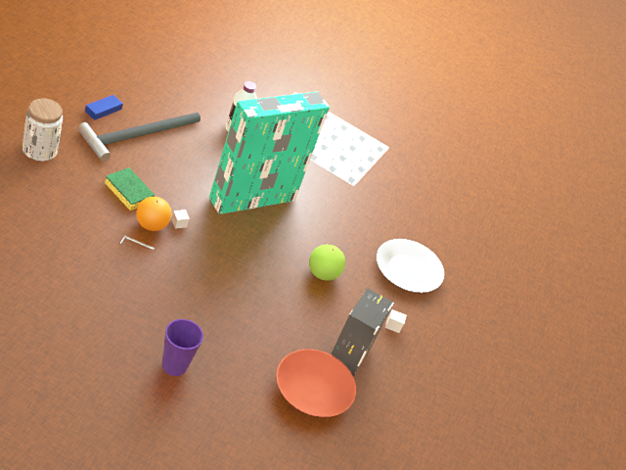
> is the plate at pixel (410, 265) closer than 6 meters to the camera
yep
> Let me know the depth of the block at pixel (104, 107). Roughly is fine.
2.6 meters
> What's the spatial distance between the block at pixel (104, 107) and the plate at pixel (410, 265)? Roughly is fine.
0.8 meters
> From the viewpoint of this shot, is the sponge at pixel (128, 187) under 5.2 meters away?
yep
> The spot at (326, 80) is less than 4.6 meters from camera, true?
yep
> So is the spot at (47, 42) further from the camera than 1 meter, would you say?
yep
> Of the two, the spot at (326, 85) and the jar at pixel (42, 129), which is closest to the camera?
the jar at pixel (42, 129)
